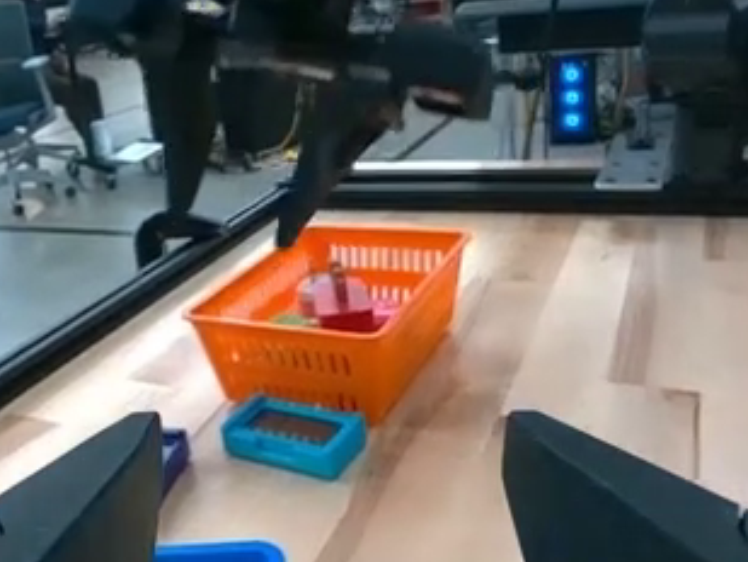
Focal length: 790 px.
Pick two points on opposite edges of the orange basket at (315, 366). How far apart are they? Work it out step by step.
True size: about 13.2 cm
Edges: (215, 293), (445, 332)
Apparent size = sqrt((445 - 215)^2 + (332 - 293)^2) = 233 px
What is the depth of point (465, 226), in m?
0.668
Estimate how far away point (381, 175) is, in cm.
79.1
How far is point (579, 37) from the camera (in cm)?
97.8
